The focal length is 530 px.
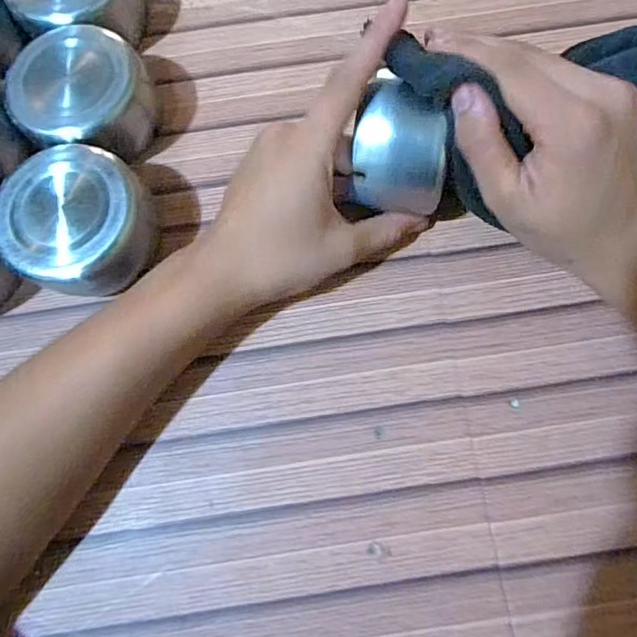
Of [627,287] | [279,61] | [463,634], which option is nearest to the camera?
[627,287]

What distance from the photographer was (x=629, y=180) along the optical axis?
231 mm

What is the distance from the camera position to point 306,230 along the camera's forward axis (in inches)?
10.44

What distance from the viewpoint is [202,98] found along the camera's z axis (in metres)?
0.354

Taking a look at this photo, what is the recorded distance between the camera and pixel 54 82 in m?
0.309

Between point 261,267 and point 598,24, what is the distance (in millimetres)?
305

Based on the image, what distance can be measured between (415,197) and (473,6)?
18.7 centimetres

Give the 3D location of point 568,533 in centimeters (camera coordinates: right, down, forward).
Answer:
(13.2, 11.0, 29.0)

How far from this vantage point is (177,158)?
1.132 ft

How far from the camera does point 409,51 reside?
0.234 m

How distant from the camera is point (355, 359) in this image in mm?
314

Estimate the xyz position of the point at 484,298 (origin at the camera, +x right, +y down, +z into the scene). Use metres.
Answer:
(0.099, -0.013, 0.312)

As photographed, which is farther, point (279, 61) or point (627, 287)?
point (279, 61)

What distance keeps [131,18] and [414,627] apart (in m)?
0.411

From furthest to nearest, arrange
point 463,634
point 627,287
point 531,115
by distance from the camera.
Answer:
1. point 463,634
2. point 627,287
3. point 531,115

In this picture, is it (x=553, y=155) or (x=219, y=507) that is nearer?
(x=553, y=155)

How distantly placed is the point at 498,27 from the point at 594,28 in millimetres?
69

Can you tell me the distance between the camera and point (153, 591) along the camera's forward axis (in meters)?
0.302

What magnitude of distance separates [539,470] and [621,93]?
0.198m

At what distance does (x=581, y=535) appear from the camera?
289 mm

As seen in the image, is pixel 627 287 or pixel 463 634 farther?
pixel 463 634

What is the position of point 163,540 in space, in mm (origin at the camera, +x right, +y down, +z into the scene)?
(-82, 116, 305)

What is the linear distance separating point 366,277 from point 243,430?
0.114 metres
